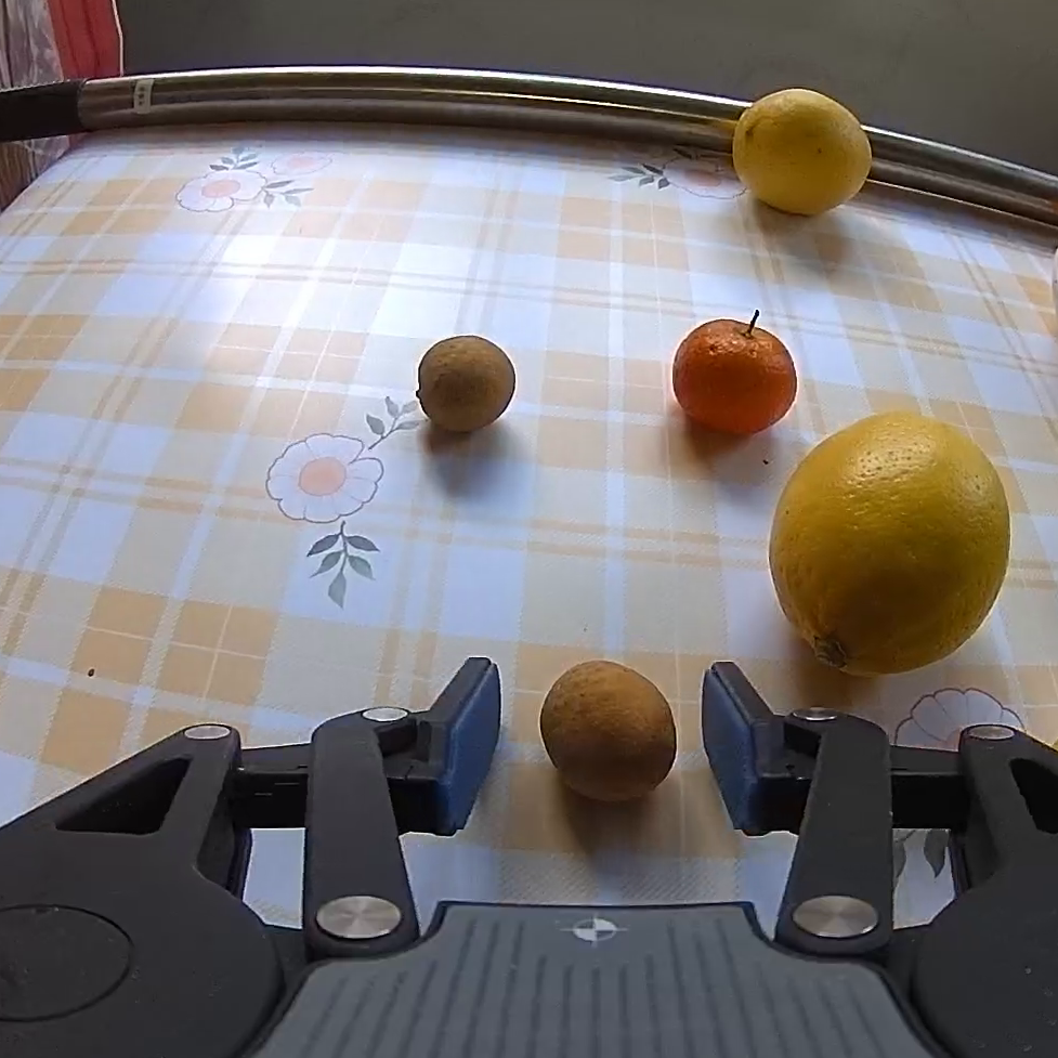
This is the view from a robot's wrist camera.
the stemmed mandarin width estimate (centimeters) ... 3
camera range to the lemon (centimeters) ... 30
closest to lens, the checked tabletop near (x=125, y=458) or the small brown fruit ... small brown fruit
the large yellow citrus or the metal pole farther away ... metal pole
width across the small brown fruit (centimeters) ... 3
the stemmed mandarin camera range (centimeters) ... 22
